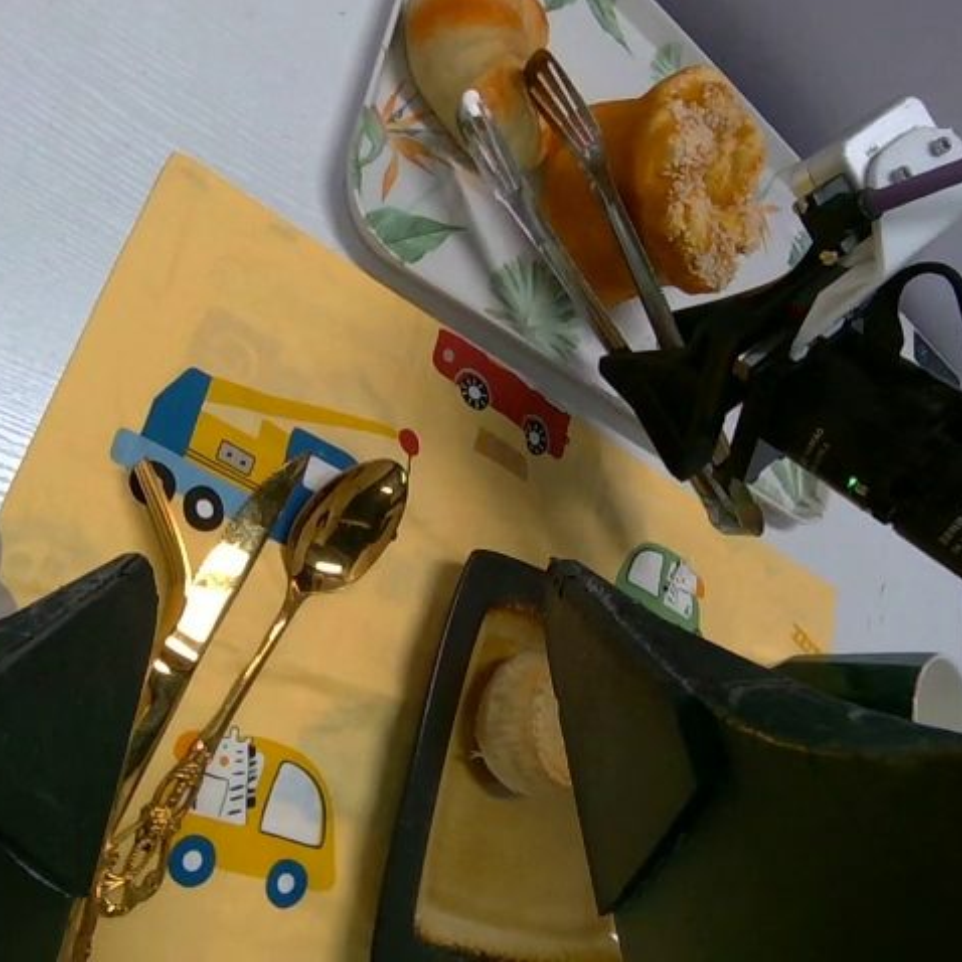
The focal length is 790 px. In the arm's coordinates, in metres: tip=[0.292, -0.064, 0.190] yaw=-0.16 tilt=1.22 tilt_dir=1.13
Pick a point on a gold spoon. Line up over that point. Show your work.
Gold spoon: pixel (347, 524)
Where the gripper would land: (73, 623)
Offset right in the image ≈ 0.099 m
Offset up in the image ≈ 0.044 m
Image right, in the arm's axes = (cos(yaw), sin(yaw)) = (cos(-0.16), sin(-0.16)) = (0.987, -0.159)
Image up, in the arm's axes = (-sin(yaw), cos(yaw)) = (0.159, 0.987)
Move = offset right × image right + offset up × image up = 0.099 × (0.987, -0.159) + 0.044 × (0.159, 0.987) = (0.105, 0.028) m
Goal = tip + move = (0.292, -0.064) + (0.105, 0.028) = (0.397, -0.036) m
Length of the move = √(0.105² + 0.028²) = 0.109 m
Lined up already (within 0.02 m)? 0.109 ≥ 0.02, so no
